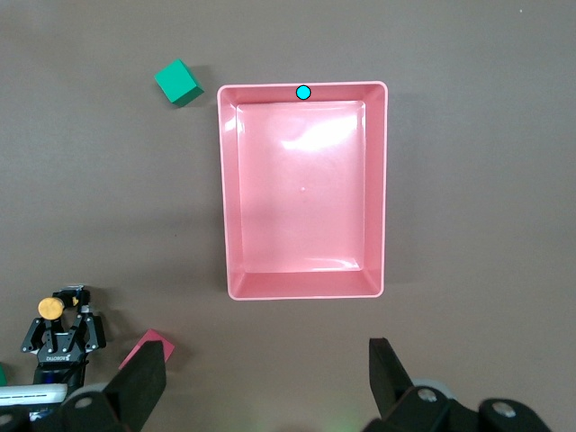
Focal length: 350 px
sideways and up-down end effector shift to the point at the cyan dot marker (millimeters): 34 right / 206 up
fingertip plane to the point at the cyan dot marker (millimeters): 390
